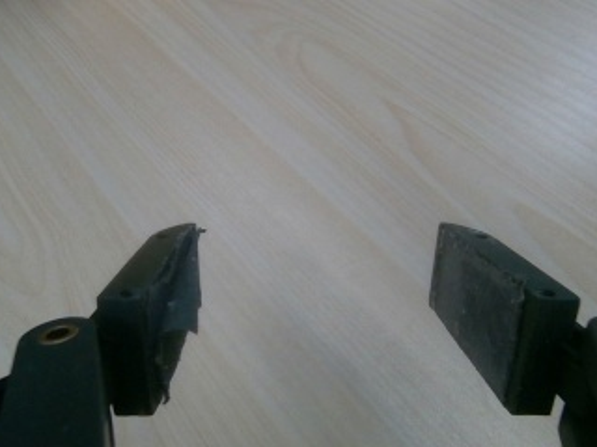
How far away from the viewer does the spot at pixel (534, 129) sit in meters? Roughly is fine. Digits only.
0.22
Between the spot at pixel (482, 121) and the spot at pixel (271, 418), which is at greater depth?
spot at pixel (482, 121)
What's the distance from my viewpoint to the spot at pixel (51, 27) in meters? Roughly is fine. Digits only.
0.26
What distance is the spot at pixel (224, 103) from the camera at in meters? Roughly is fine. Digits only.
0.23
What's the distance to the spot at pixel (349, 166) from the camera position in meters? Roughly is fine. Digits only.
0.20
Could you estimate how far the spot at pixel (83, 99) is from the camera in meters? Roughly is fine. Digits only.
0.23
